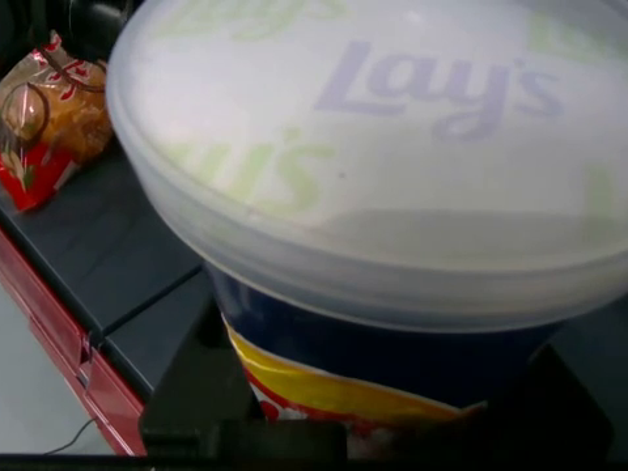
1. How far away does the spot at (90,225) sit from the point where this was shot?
38.4 centimetres
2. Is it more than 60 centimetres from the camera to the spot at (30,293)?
Nope
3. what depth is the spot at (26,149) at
39.0 centimetres
